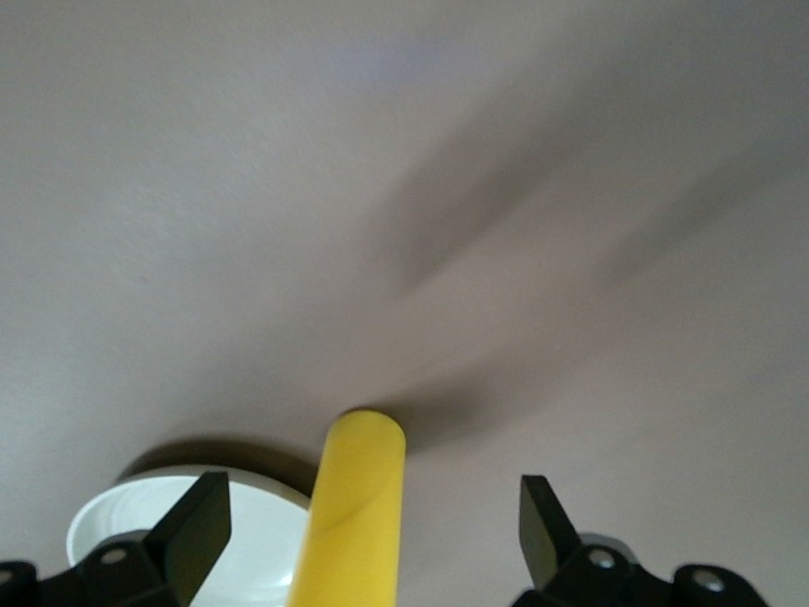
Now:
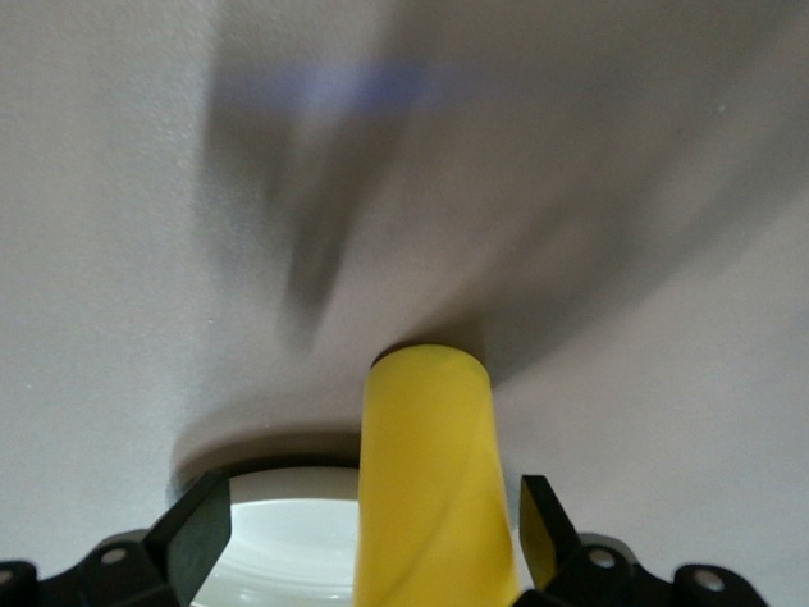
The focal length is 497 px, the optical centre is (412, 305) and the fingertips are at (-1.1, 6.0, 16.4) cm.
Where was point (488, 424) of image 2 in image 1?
[399, 479]
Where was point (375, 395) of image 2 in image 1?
[337, 437]
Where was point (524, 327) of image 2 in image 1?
[436, 421]
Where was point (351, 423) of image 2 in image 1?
[305, 451]
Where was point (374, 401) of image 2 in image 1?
[335, 442]
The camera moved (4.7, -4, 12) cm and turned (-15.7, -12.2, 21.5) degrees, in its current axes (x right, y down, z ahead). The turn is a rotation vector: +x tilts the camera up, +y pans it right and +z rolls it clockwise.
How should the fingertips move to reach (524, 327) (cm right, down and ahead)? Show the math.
Match in image 1: (436, 421)
Lens distortion: small
Without the rotation = (436, 421) rotated by (15.7, 12.2, -21.5) degrees = (558, 250)
Shift in y = 250 - 327 = -77 px
Pixels from centre = 250 - 305 = -55 px
Depth = (focal length · move down - pixels from centre · move ahead) / shift = (497 · (-4) - (-55) · 12) / (-77) = (-1988 - (-660)) / (-77) = -1328 / (-77) = 17.2 cm
Right of the camera = (x - centre x) · depth / focal length = (524 - 412) · 17.2 / 497 = 3.9 cm
Down from the camera = (y - centre y) · depth / focal length = (327 - 305) · 17.2 / 497 = 0.8 cm
From the fingertips = (right, down, depth) - fingertips = (3.9, 0.8, 17.2) - (-1.1, 6.0, 16.4) = (5.0, -5.2, 0.8) cm
Is that point where the fingertips would close? no
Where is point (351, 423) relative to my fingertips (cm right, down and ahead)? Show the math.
Match in image 1: (305, 451)
Lens distortion: small
Without the rotation = (305, 451) rotated by (15.7, 12.2, -21.5) degrees = (446, 320)
Shift in y = 320 - 423 = -103 px
Pixels from centre = 320 - 305 = 15 px
Depth = (focal length · move down - pixels from centre · move ahead) / shift = (497 · (-4) - 15 · 12) / (-103) = (-1988 - 180) / (-103) = -2168 / (-103) = 21.0 cm
Right of the camera = (x - centre x) · depth / focal length = (351 - 412) · 21.0 / 497 = -2.6 cm
Down from the camera = (y - centre y) · depth / focal length = (423 - 305) · 21.0 / 497 = 5.0 cm
From the fingertips = (right, down, depth) - fingertips = (-2.6, 5.0, 21.0) - (-1.1, 6.0, 16.4) = (-1.5, -1.0, 4.6) cm
Is that point where the fingertips would close? no
